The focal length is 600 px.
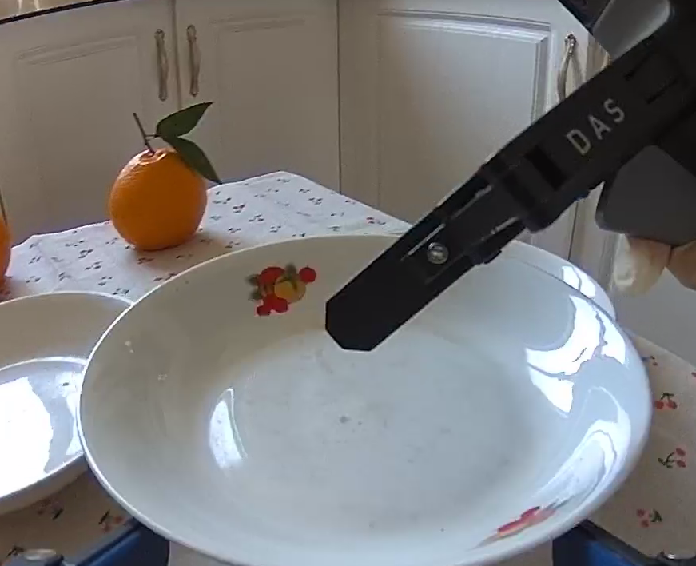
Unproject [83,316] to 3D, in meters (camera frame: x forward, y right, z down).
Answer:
(0.329, -0.156, 0.016)

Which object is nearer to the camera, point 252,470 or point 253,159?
point 252,470

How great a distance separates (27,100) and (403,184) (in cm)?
76.7

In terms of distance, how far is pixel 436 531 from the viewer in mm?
148

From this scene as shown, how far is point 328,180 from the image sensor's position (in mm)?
1399

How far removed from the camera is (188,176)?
1.512 feet

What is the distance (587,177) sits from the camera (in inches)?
4.76

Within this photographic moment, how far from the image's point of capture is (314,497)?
0.16m

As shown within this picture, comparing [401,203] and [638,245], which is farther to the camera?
[401,203]

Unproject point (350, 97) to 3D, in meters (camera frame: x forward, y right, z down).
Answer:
(1.298, 0.004, -0.417)

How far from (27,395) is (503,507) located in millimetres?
268

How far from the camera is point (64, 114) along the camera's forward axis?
0.99 metres

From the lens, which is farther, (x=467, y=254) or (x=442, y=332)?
(x=442, y=332)

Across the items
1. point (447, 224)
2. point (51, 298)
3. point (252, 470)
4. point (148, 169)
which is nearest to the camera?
point (447, 224)

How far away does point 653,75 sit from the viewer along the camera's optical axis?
0.436 ft

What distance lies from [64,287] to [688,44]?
0.42 m

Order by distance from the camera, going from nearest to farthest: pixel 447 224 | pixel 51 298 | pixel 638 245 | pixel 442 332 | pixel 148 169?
1. pixel 447 224
2. pixel 638 245
3. pixel 442 332
4. pixel 51 298
5. pixel 148 169

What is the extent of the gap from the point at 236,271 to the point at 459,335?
8.9 cm

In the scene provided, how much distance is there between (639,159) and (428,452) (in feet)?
0.39

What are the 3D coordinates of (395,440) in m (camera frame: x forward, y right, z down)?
(0.180, 0.015, 0.049)

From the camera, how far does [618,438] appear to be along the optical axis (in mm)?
138

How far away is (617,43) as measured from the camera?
205 mm

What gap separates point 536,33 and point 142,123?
0.73 m
